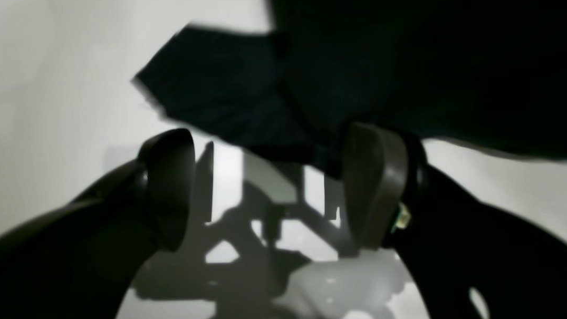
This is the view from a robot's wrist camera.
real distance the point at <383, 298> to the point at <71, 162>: 177 mm.
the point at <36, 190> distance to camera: 145 mm.
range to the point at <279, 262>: 148 mm.
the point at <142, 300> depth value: 148 mm.
